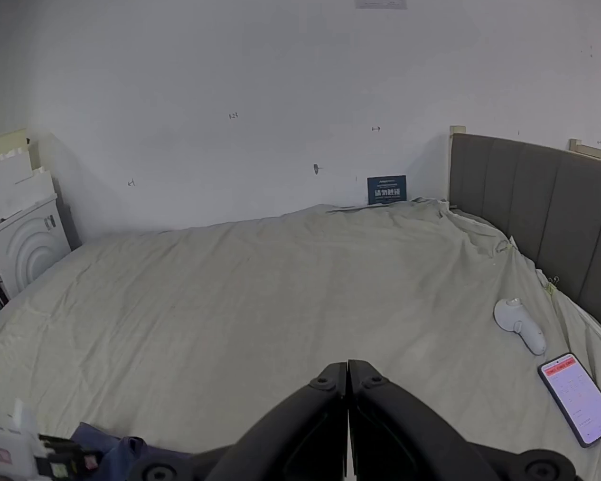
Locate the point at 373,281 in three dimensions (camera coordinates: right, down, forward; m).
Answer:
(0.161, 0.093, 0.582)

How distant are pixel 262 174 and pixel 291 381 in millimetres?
958

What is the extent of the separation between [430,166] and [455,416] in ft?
3.52

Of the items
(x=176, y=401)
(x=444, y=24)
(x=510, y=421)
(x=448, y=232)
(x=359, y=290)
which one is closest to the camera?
(x=510, y=421)

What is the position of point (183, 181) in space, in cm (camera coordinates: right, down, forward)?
(-57.1, -28.0, 123.0)

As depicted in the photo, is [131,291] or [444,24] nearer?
[131,291]

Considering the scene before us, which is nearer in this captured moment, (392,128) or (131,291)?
(131,291)

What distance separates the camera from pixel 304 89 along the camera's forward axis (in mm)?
1024

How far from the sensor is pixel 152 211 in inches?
51.51

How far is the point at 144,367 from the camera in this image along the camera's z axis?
0.45m

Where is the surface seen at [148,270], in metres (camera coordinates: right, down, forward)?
(-0.522, 0.096, 0.835)

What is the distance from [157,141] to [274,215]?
0.69m

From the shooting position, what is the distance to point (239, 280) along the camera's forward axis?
68.9cm

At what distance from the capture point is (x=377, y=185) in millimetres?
1153

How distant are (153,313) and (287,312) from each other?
1.149 ft

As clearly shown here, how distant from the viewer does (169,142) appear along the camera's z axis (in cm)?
116.3

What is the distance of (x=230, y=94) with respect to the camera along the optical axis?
1058mm

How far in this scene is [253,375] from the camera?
1.346 feet

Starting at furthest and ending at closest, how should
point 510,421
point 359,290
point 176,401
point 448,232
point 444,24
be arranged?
point 444,24, point 448,232, point 359,290, point 176,401, point 510,421

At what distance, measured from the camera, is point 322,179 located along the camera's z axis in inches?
46.04

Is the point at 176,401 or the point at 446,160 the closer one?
the point at 176,401

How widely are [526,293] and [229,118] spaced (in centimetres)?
122.4

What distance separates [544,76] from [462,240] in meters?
1.14
